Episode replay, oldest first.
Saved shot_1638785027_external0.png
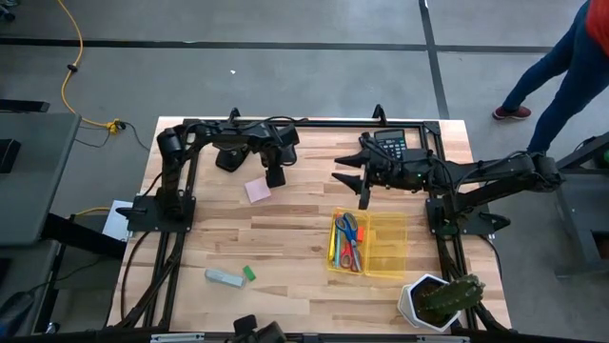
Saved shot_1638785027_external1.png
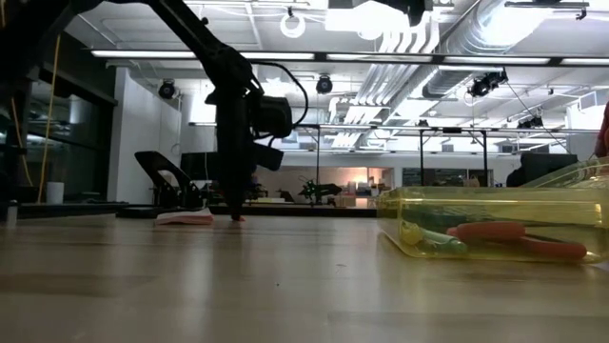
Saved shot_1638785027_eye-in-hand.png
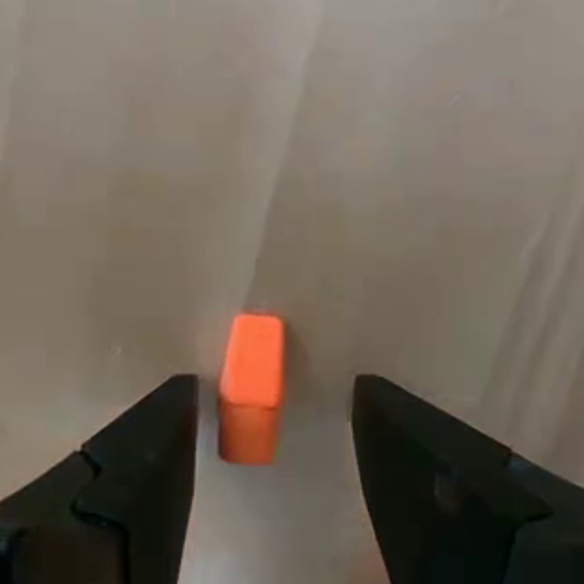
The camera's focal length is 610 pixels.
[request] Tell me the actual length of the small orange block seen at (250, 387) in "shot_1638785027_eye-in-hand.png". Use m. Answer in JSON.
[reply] {"estimate_m": 0.025}
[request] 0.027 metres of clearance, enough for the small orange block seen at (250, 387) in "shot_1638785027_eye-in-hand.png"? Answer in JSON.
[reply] {"estimate": true}
